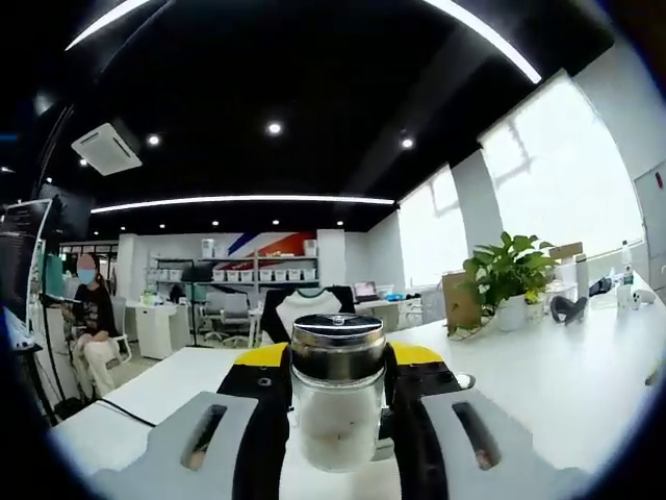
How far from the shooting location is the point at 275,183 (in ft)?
12.107

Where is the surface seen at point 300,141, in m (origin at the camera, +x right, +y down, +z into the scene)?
(-0.545, -1.460, 2.731)

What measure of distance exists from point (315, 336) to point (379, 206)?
16.273ft

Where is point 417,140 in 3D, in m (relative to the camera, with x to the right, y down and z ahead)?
(1.126, -1.547, 2.749)

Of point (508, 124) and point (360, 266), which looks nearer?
point (508, 124)

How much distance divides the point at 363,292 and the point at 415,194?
2.070 metres

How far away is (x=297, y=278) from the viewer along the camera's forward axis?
4.781 meters

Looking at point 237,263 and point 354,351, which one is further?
point 237,263

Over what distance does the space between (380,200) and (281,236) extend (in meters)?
2.560

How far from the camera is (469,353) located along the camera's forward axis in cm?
49.6

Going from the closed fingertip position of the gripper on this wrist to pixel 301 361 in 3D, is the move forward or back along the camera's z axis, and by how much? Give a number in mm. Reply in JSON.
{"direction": "back", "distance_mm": 34}

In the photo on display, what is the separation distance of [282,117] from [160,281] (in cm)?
437.9

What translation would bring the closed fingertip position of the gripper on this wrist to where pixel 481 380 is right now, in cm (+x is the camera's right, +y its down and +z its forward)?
(29.8, 22.8, 19.8)

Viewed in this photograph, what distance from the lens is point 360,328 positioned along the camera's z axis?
0.096m

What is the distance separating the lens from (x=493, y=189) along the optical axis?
209.6 cm

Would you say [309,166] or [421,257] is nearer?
[309,166]

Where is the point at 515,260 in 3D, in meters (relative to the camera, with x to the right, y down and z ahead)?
(0.629, 0.048, 0.596)

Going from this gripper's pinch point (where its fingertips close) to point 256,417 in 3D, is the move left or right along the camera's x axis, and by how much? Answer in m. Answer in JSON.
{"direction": "left", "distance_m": 0.023}

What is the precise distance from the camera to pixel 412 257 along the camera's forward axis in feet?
13.025

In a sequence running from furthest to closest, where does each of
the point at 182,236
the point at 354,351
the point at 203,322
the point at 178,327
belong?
the point at 182,236 > the point at 203,322 > the point at 178,327 > the point at 354,351

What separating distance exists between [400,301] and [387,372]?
316.1 centimetres

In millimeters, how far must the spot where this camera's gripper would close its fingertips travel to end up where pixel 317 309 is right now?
937

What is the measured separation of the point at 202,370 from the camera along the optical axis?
474 millimetres

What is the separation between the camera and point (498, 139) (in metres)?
1.902

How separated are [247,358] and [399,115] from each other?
289.9cm

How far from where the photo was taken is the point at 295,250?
517.1cm

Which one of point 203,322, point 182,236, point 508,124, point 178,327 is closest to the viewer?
point 508,124
